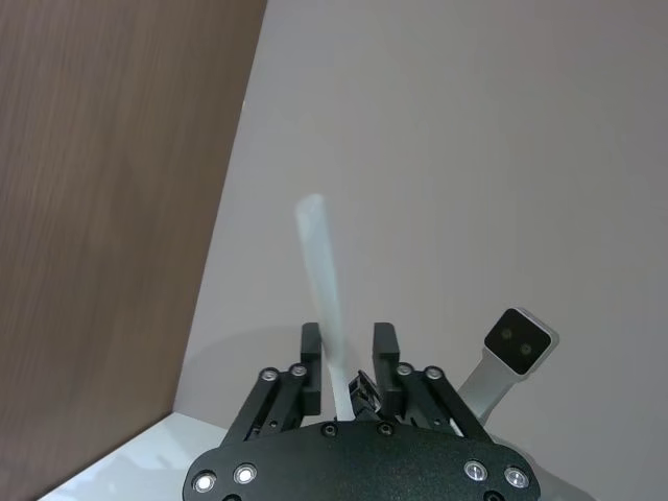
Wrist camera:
Prompt: Is point (27, 338) less than 87 centimetres from the camera? Yes or no?
Response: Yes

Prompt: Is point (267, 41) less than 170 centimetres from the camera? Yes or no?
Response: Yes

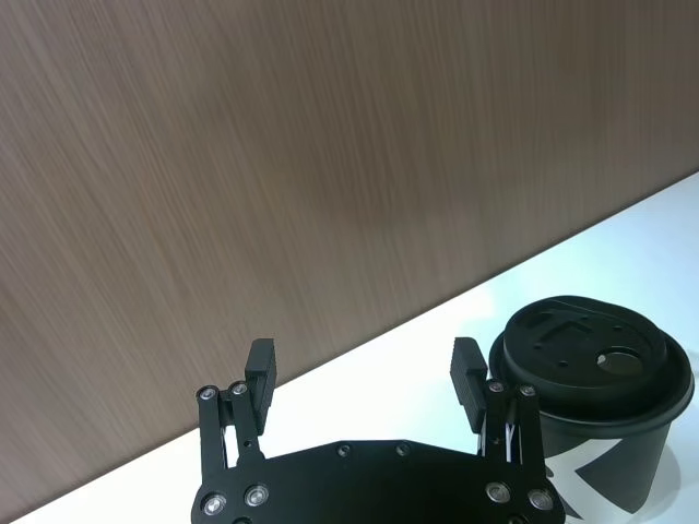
Prompt: Is point (83, 240) less than 20 centimetres from the camera? Yes or no?
Response: No

Prompt: Is the lid at (595, 354) less than 10 centimetres from the camera? Yes or no?
Response: No

